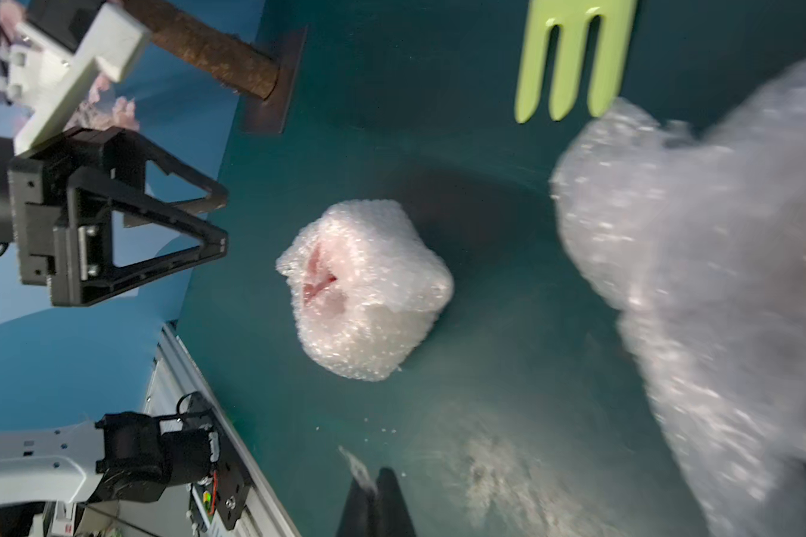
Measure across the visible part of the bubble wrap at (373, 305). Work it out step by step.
Physical size ≈ 12.3 cm
Endpoints: (309, 224), (410, 352)
Size in pixels = sqrt((410 - 309)^2 + (352 - 224)^2) = 163 px
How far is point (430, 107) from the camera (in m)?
0.366
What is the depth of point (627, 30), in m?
0.252
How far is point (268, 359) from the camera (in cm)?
49.7
